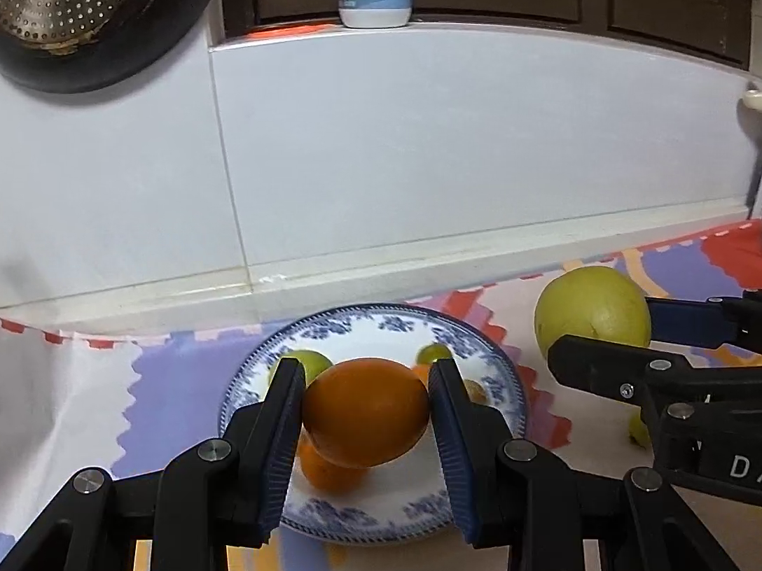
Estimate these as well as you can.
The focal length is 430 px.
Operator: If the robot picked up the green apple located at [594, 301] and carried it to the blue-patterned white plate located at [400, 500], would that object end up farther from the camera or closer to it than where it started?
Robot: farther
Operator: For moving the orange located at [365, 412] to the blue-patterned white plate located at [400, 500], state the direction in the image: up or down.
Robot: down
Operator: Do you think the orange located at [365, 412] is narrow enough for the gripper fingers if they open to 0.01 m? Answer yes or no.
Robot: no
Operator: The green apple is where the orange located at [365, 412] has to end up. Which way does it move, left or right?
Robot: right
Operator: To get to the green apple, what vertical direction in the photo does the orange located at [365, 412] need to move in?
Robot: up
